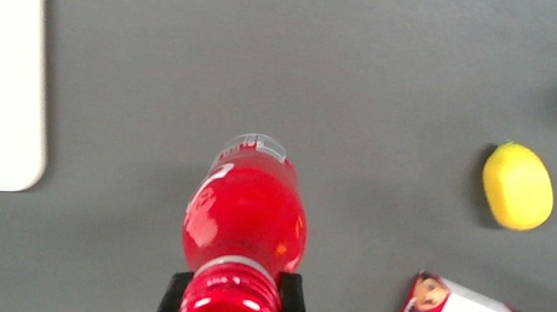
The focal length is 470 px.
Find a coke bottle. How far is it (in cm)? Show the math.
Location: (245, 232)
Opposite edges: (185, 255), (296, 263)
Size in the image = √((296 - 185)² + (263 - 255)²) = 111 px
True size ≈ 4.2 cm
Depth = focal length · true size / size in the image = 470 · 4.2 / 111 = 17.8 cm
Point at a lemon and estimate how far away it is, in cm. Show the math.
Location: (516, 178)
Opposite edges: (503, 143), (531, 227)
Size in the image = √((531 - 503)² + (227 - 143)²) = 89 px
True size ≈ 8.1 cm
Depth = focal length · true size / size in the image = 470 · 8.1 / 89 = 42.8 cm
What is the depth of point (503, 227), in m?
0.473
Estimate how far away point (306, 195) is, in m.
0.475
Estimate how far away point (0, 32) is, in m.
0.460
